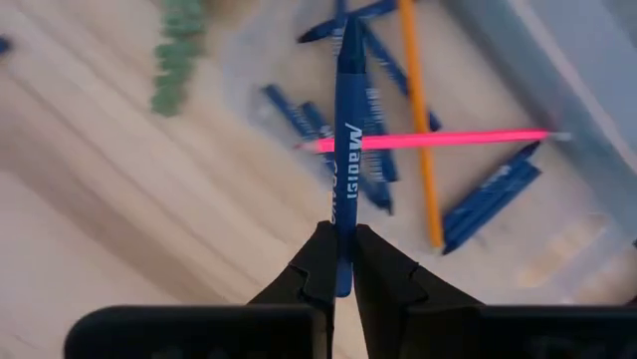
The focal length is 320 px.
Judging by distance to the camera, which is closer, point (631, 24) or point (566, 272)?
point (631, 24)

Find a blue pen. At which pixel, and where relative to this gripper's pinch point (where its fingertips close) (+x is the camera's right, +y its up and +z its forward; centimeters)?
(346,150), offset (-0.2, 2.7, -2.2)

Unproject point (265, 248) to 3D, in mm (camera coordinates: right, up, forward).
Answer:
(-36, -48, 229)

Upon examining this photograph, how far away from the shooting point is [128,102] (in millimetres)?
202

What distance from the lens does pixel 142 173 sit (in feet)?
0.695

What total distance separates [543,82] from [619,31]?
5.1 centimetres

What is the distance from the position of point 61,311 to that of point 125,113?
0.151 m

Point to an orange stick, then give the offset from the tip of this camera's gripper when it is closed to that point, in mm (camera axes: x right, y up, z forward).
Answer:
(418, 119), offset (55, 58, 95)

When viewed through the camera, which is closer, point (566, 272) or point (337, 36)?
point (337, 36)

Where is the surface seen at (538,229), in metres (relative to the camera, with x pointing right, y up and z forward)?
(0.168, -0.037, 0.240)

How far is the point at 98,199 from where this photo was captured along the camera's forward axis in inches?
8.41

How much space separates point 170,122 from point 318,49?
0.105 metres

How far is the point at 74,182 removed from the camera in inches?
8.28

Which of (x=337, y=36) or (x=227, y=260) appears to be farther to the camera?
(x=227, y=260)

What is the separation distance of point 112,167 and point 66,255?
0.073m

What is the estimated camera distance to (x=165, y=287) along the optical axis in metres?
0.229

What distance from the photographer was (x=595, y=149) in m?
0.200

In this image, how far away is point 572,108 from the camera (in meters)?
0.191

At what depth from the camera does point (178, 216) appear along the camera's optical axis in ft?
0.721
